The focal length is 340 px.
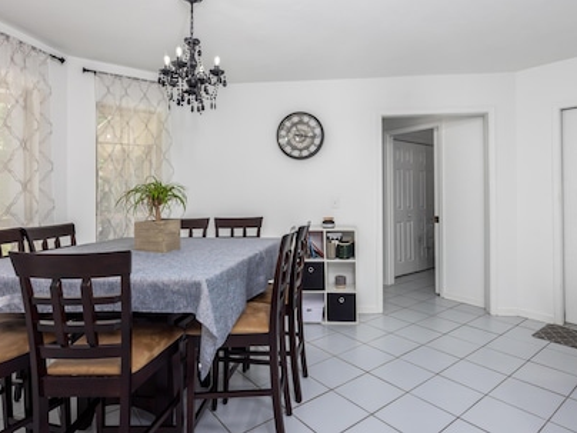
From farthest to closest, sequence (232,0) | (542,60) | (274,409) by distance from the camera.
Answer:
1. (542,60)
2. (232,0)
3. (274,409)

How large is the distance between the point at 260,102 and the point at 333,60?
40.3 inches

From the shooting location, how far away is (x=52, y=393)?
1.46 meters

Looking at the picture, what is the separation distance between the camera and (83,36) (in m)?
2.77

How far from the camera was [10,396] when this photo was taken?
1.92 metres

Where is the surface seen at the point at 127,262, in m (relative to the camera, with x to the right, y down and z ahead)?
(-0.58, 0.16, 1.33)

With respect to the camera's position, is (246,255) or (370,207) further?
(370,207)

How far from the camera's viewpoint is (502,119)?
316 centimetres

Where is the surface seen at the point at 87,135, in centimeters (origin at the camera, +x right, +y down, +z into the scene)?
(-184, -78, 329)

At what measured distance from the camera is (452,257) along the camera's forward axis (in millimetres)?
3843

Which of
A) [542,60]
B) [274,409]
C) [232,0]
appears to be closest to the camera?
[274,409]

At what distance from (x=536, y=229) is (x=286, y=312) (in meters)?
2.67

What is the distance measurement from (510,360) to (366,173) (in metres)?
2.07

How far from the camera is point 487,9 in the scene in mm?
2021

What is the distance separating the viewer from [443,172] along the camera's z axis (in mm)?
3798

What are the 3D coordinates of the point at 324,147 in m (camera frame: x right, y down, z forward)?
(0.43, -0.77, 3.63)

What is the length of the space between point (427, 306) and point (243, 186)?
8.08 feet

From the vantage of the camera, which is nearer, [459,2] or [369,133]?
[459,2]

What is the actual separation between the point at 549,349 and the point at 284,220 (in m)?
2.64

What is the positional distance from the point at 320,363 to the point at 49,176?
273 centimetres

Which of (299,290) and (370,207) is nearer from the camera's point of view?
(299,290)

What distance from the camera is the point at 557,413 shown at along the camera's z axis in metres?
1.87

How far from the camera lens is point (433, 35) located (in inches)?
95.7
